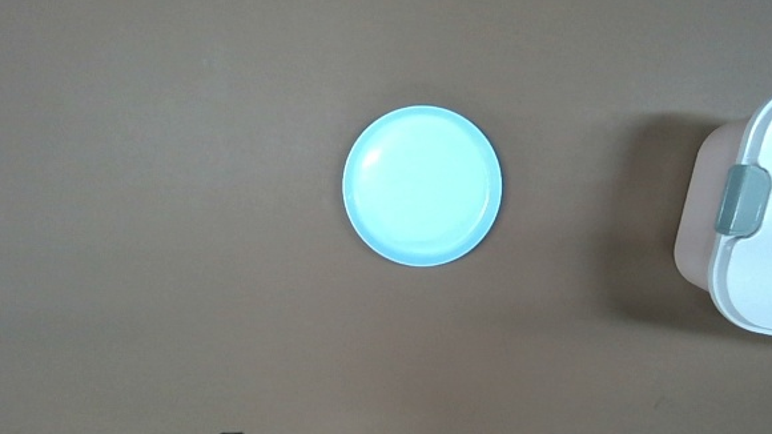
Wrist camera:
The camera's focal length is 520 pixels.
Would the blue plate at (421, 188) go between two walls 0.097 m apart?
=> no
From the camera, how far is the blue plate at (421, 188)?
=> The blue plate at (421, 188) appears at a camera distance of 0.62 m.
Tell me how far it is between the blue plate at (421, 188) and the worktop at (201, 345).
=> In the real scene, the blue plate at (421, 188) and the worktop at (201, 345) are separated by 0.34 m, point to point.
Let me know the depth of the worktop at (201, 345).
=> The worktop at (201, 345) appears at a camera distance of 0.65 m.
